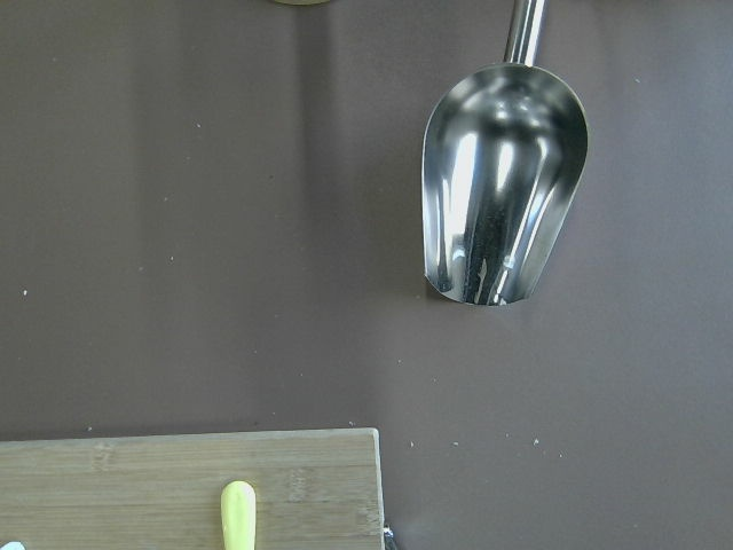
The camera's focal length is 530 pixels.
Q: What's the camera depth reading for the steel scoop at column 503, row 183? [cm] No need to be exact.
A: 33 centimeters.
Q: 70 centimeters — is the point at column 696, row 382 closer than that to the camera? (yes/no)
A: Yes.
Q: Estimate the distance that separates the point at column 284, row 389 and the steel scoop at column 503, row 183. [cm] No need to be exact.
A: 20 centimeters.
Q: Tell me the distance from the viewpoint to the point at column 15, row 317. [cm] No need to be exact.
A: 38 centimeters.
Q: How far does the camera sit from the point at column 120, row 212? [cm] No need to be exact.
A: 38 centimeters.
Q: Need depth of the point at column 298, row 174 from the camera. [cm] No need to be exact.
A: 37 centimeters.
